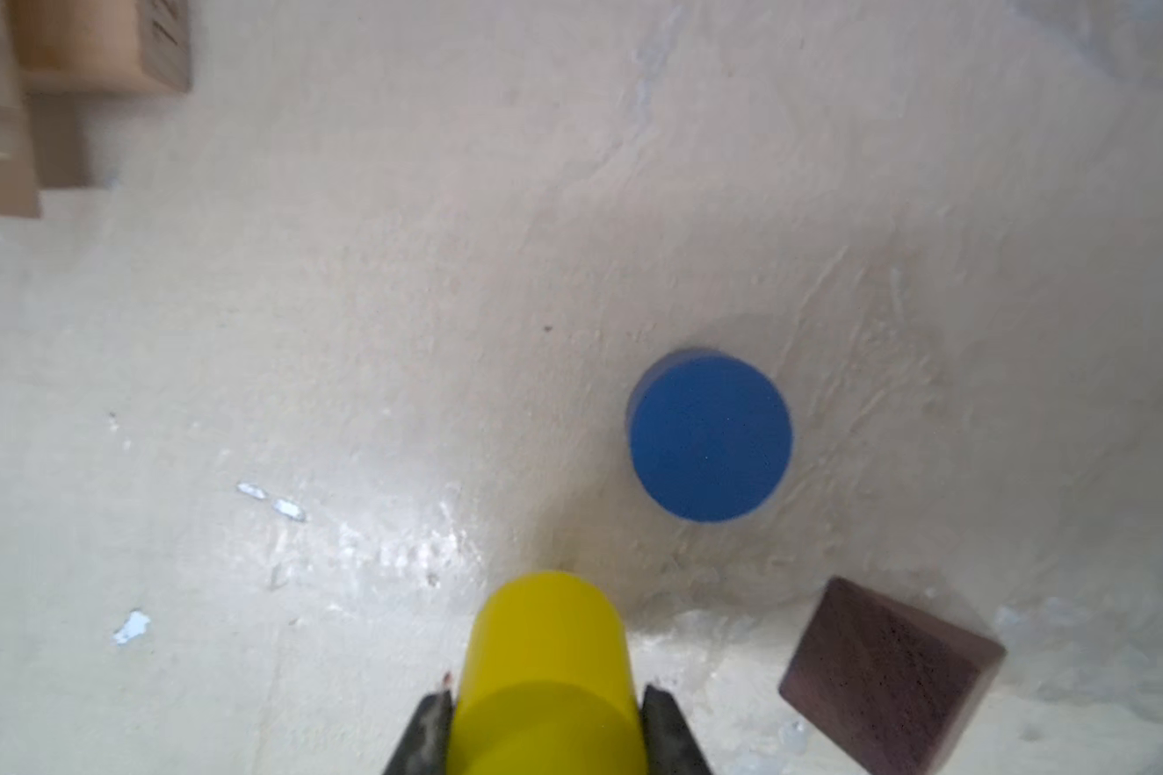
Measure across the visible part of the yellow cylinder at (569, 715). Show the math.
Real size ≈ 2.6 cm
Endpoints: (454, 715), (639, 715)
Size in the image = 639 - 454 = 185 px
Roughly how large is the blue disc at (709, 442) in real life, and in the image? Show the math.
Real size ≈ 3.1 cm
Endpoints: (709, 350), (709, 521)
Size in the image = 521 - 350 = 171 px
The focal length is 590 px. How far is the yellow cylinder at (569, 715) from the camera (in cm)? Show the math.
Distance from the camera = focal length × real size / size in the image = 590 × 2.6 / 185 = 8.3 cm
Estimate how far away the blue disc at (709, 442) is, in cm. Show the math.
Distance from the camera = focal length × real size / size in the image = 590 × 3.1 / 171 = 10.7 cm
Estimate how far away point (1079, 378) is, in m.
0.118
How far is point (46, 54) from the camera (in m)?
0.110
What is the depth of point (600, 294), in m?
0.123
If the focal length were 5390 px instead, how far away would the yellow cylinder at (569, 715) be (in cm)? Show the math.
Distance from the camera = focal length × real size / size in the image = 5390 × 2.6 / 185 = 75.8 cm
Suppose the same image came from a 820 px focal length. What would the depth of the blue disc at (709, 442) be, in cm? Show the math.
Distance from the camera = focal length × real size / size in the image = 820 × 3.1 / 171 = 14.9 cm
